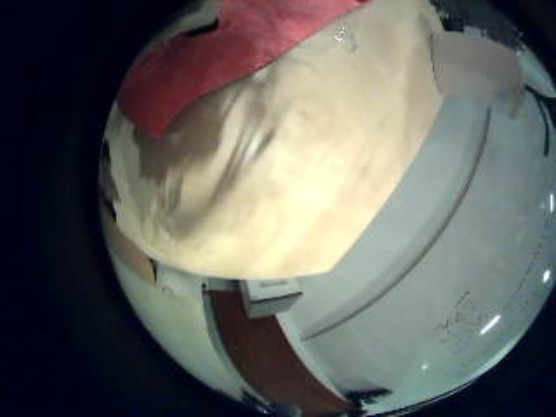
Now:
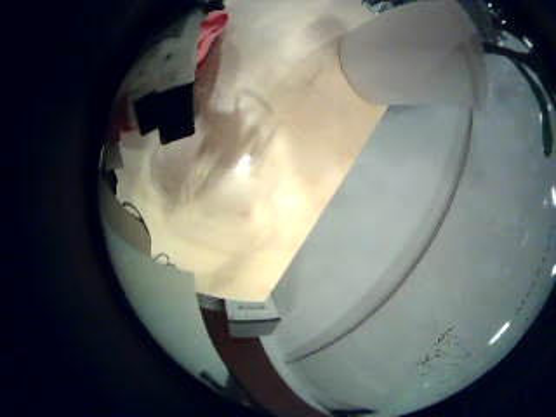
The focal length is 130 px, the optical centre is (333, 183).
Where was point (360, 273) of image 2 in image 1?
[385, 246]
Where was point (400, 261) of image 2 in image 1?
[422, 235]
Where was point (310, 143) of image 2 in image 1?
[412, 122]
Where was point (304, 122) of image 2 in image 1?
[413, 105]
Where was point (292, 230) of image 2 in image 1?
[380, 196]
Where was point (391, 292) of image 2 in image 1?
[413, 264]
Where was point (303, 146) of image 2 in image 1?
[409, 124]
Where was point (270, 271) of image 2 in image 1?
[347, 240]
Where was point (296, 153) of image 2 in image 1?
[404, 128]
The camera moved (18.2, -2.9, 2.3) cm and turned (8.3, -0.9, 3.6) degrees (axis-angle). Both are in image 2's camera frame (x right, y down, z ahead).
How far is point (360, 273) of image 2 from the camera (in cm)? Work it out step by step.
In image 1: (385, 246)
Lens distortion: too large to triangulate
Depth by eye ~ 55.8 cm
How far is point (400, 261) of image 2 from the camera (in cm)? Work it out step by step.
In image 1: (422, 235)
Lens distortion: too large to triangulate
Depth by eye ~ 47.4 cm
